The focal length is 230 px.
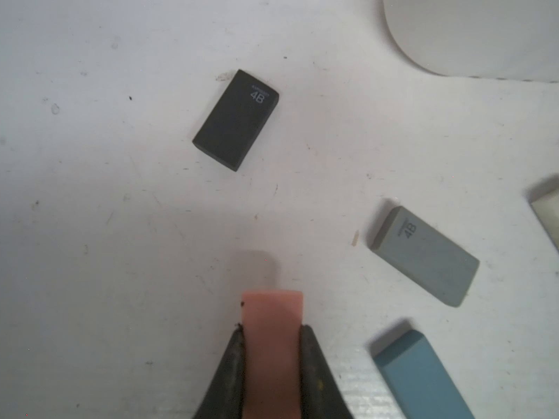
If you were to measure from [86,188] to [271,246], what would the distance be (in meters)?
0.098

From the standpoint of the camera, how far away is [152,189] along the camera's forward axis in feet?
0.383

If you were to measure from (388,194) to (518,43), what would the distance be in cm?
8.0

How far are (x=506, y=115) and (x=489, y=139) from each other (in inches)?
0.74

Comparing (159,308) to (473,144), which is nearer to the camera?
(159,308)

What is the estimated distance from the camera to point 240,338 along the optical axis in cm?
8.7

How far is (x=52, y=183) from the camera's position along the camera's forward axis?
4.44 inches

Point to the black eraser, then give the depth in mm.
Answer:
(236,119), 116 mm

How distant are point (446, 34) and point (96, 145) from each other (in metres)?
0.179

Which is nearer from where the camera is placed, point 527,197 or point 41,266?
point 41,266

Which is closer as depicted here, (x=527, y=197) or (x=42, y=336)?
(x=42, y=336)

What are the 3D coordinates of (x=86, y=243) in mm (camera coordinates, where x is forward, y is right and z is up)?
(111, -94, -16)

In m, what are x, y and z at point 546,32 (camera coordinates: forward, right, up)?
(0.100, 0.109, 0.068)

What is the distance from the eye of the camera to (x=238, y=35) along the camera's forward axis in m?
0.133

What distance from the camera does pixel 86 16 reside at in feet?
0.414

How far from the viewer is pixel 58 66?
121 mm

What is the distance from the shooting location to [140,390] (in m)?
0.105

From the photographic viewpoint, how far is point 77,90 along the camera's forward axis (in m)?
0.120
